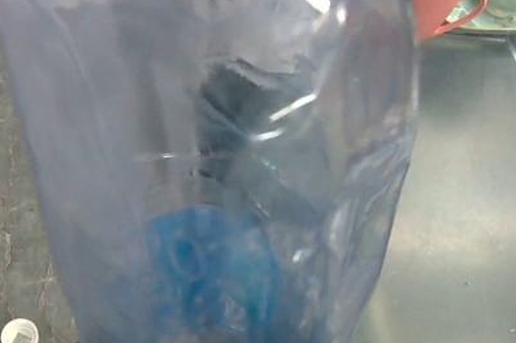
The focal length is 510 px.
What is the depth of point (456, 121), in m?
0.673
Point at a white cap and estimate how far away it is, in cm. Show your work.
Location: (20, 334)
Endpoints: (0, 337), (38, 337)
Size in pixels = 38 − 0 = 38 px
Physical size ≈ 3.2 cm
Distance from the camera = focal length × physical size / size in pixels = 510 × 3.2 / 38 = 42.9 cm
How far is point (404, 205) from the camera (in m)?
0.587
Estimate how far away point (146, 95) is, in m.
0.065
